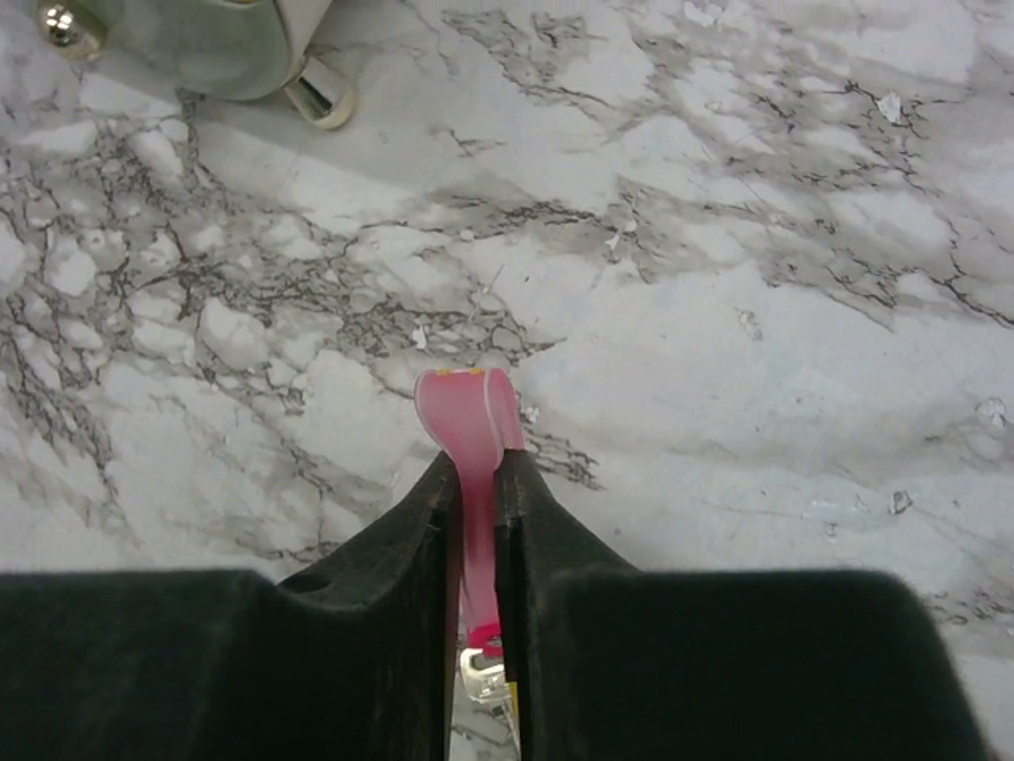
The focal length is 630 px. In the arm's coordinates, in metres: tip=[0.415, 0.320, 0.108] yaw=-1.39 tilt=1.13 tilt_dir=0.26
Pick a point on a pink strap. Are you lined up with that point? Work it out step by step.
Pink strap: at (466, 408)
Where the gripper would land if it went straight down: (481, 459)
Error right in the image ≈ 0.002 m
Error up in the image ≈ 0.007 m
Image right, in the arm's axes = (cos(yaw), sin(yaw)) = (cos(-1.39), sin(-1.39)) = (0.180, -0.984)
Image up, in the arm's axes = (-sin(yaw), cos(yaw)) = (0.984, 0.180)
Move = error right × image right + error up × image up = 0.002 × (0.180, -0.984) + 0.007 × (0.984, 0.180) = (0.007, -0.001) m
Target = tip + move = (0.415, 0.320) + (0.007, -0.001) = (0.422, 0.319) m
Distance to move = √(0.007² + (-0.001)²) = 0.007 m
Lined up (within 0.02 m)? 0.007 < 0.02, so yes
